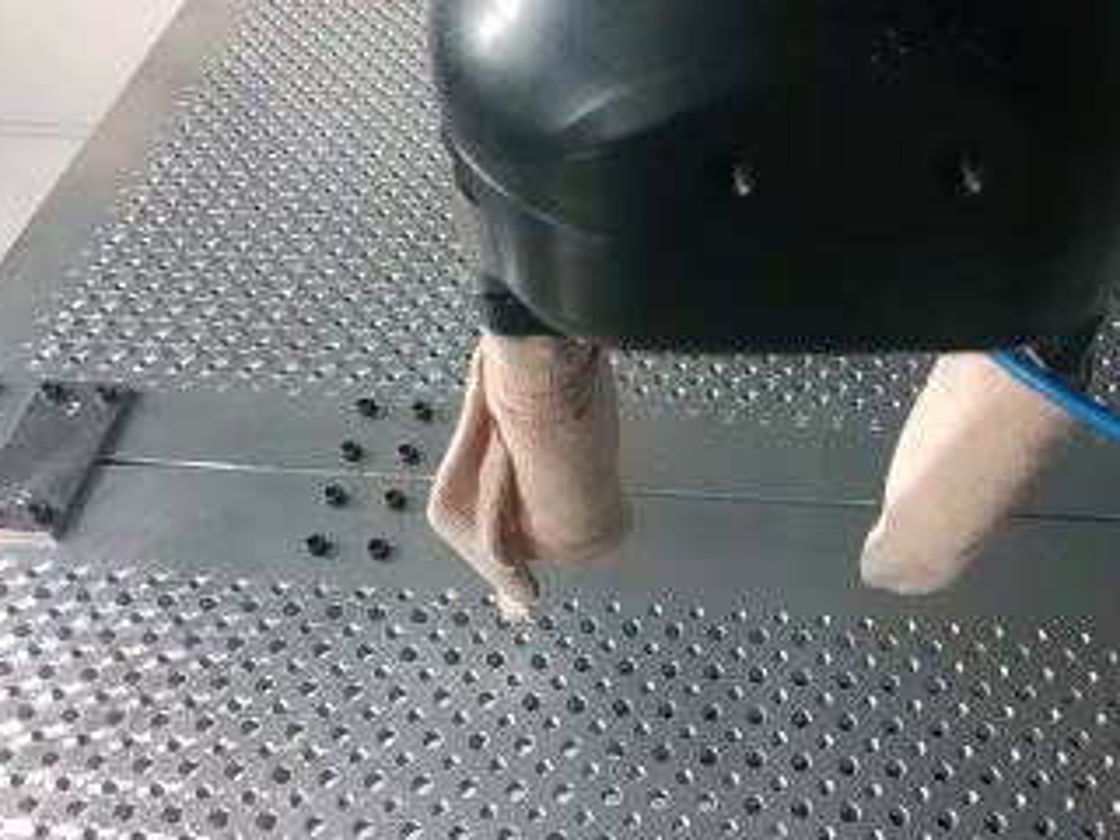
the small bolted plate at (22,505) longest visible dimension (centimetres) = 9.7
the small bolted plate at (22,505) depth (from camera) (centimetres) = 53.2
